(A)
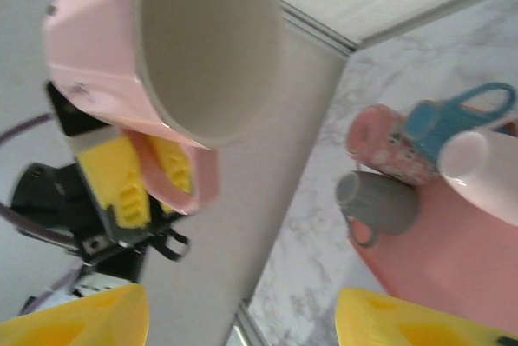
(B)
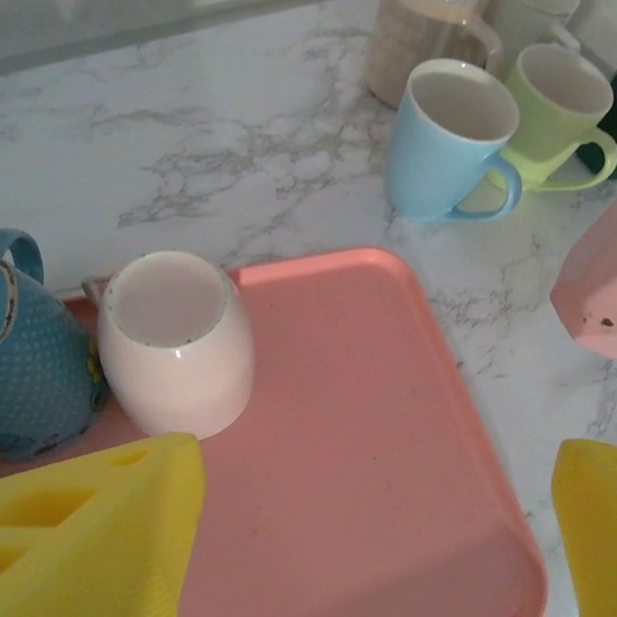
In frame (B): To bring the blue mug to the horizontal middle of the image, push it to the right.
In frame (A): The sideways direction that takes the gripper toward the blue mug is right.
